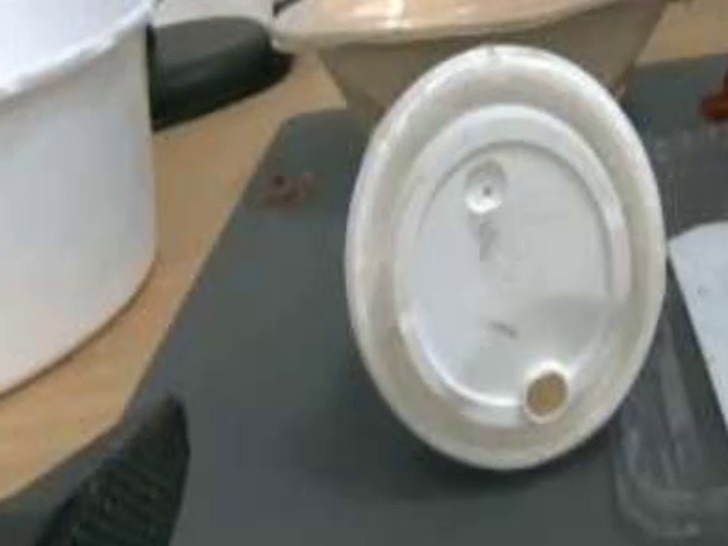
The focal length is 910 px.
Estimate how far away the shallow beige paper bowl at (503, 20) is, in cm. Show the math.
True span ≈ 17.9 cm
Opposite edges: (282, 49), (668, 0)
Span in pixels = √((668 - 282)² + (49 - 0)²) = 389 px
Depth = focal length × true span / span in pixels = 910 × 17.9 / 389 = 41.9 cm
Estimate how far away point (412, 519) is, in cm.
25.6
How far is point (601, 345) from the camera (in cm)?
24.9
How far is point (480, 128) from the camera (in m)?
0.24
